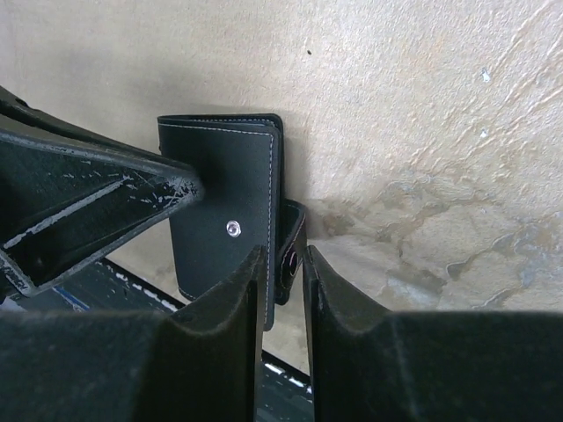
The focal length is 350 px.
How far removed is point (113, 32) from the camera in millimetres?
200

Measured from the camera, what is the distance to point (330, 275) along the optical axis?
0.11 metres

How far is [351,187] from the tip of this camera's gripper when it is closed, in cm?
4.2

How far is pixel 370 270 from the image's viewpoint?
16.5cm

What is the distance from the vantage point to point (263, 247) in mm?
146

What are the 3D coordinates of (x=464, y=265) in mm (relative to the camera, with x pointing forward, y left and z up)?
(143, -74, -21)

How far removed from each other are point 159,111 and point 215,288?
0.472 ft

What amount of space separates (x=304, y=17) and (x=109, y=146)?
10.2 centimetres

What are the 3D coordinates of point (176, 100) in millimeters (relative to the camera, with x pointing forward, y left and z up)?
(192, 62, 64)

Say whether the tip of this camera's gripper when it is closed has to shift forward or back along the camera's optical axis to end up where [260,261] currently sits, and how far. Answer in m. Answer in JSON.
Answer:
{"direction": "back", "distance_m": 0.023}

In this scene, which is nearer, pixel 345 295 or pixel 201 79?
pixel 345 295

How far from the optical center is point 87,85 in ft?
0.74

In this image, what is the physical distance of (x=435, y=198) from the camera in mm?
140

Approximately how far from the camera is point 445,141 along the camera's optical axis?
0.433ft

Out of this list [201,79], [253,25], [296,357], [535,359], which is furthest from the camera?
[296,357]

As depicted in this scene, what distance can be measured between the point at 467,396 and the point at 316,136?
138 millimetres

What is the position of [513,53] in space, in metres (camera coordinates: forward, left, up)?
(0.113, -0.075, 0.054)

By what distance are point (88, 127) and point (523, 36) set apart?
9.94 inches

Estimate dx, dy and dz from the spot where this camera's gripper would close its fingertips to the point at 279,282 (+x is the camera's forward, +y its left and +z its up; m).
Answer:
(0.015, 0.003, -0.016)

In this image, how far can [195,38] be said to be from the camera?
173 millimetres

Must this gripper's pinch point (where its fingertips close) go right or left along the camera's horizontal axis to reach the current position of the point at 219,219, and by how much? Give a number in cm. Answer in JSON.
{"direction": "left", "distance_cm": 3.3}

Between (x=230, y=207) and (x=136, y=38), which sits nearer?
(x=230, y=207)

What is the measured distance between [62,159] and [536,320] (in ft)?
0.51

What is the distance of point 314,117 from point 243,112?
0.04 m

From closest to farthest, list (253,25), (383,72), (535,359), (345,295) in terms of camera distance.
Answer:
(535,359) < (345,295) < (383,72) < (253,25)

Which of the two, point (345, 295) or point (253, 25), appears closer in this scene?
point (345, 295)

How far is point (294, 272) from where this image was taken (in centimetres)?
17.3
